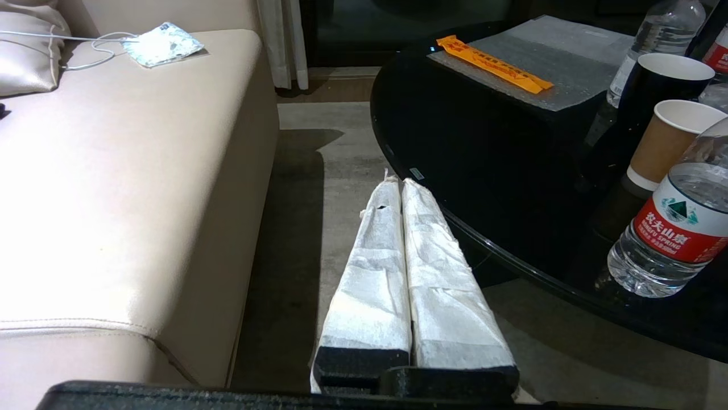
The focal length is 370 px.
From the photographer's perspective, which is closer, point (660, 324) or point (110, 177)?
point (660, 324)

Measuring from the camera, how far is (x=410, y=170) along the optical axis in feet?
1.654

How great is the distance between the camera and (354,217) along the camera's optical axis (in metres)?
1.043

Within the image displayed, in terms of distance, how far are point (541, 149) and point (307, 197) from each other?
70.4cm

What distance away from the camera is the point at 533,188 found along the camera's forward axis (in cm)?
48.1

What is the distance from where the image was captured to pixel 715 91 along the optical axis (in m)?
0.564

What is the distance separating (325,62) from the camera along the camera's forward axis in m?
1.756

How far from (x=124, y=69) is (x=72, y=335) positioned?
576 mm

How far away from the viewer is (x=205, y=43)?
2.659 ft

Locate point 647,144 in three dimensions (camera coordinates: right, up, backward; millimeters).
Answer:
(351, 84, -449)

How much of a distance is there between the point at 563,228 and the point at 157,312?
1.503 feet

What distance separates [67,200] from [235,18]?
0.605m

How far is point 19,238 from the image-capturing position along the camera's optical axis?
0.423m

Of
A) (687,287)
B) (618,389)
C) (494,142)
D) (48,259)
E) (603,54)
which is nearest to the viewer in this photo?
(687,287)

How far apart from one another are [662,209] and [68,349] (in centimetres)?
54.0

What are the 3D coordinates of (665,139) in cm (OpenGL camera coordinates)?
(35.5, 8.5, -42.7)

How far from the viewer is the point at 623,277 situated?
36.1 cm

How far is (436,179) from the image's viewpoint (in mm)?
492

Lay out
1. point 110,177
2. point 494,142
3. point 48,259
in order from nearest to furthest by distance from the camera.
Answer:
point 48,259 → point 110,177 → point 494,142

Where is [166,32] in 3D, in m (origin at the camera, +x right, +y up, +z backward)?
(-0.431, 0.395, -0.802)

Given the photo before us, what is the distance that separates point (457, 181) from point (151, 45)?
2.267 feet

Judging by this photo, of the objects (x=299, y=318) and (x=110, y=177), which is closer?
(x=110, y=177)
